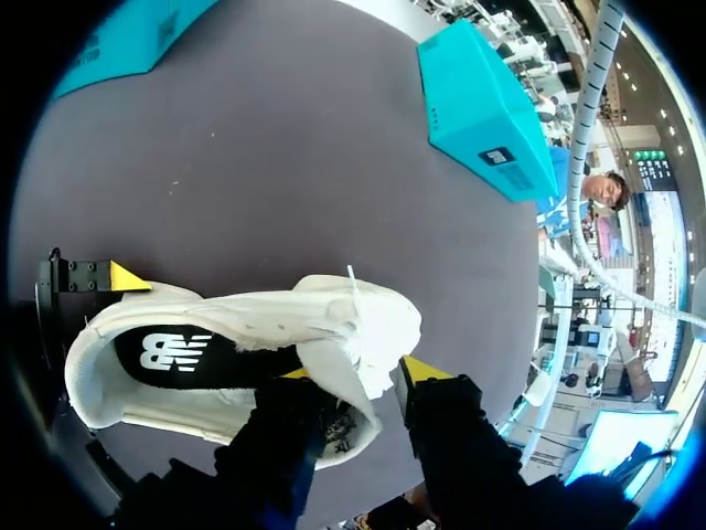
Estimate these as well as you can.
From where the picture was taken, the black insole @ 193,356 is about 12.4 centimeters away.
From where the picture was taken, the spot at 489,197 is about 43.2 centimeters away.
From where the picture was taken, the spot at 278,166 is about 19.1 centimeters away.
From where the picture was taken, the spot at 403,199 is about 28.2 centimeters away.
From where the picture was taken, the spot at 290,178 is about 19.9 centimeters away.
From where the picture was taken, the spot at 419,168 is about 30.2 centimeters away.
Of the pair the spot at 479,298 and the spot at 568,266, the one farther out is the spot at 568,266.
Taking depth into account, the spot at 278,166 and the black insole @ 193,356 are 17.9 centimeters apart.
